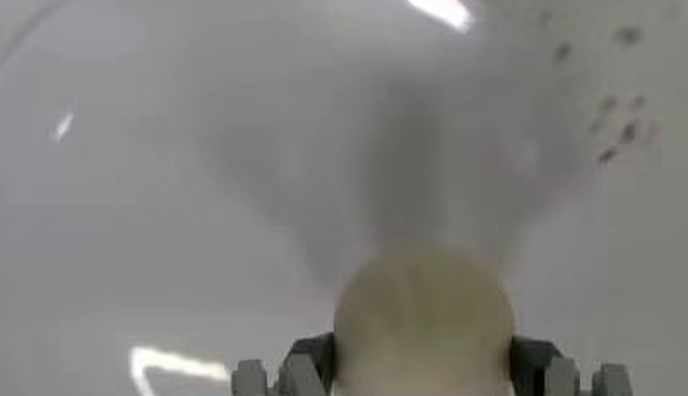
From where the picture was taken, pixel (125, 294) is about 29 cm away.
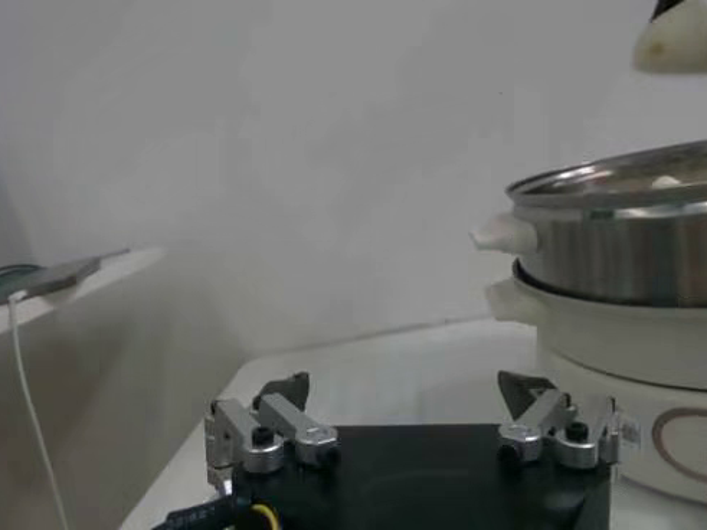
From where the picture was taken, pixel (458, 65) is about 66 cm away.
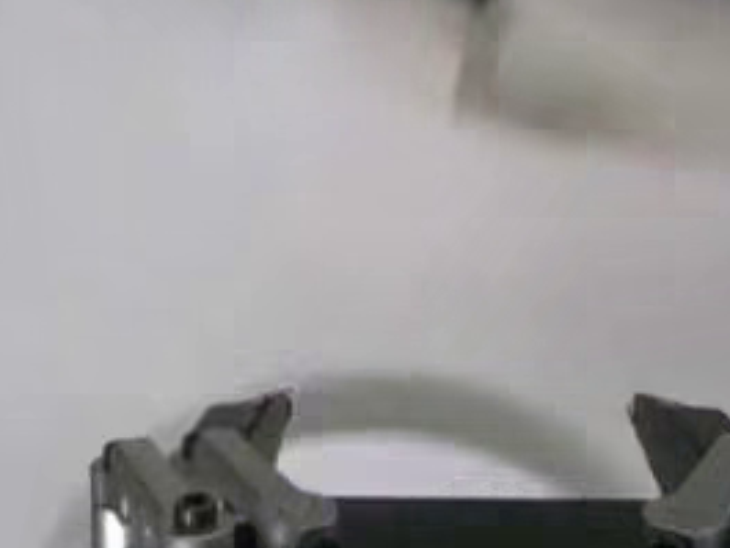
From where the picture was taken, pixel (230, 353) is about 41 cm away.
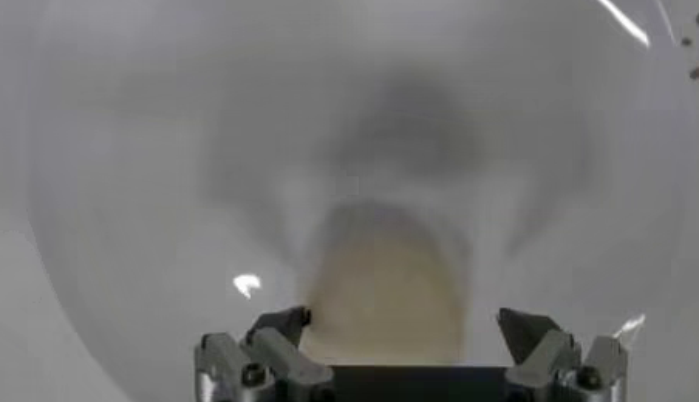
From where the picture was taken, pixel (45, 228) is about 25 cm away.
